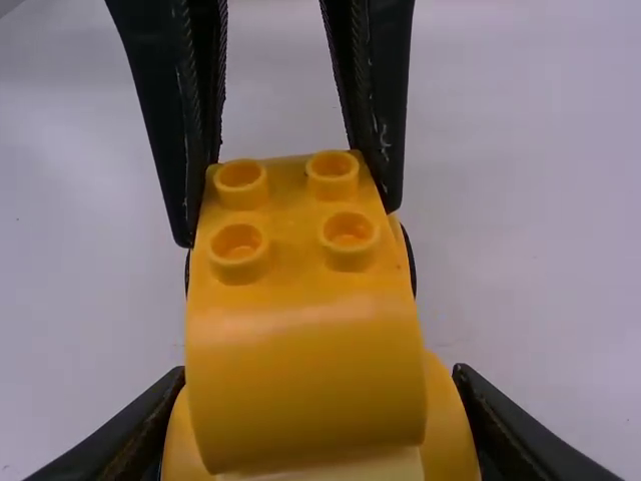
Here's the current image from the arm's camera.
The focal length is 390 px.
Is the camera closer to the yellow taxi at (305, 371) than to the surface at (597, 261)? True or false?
true

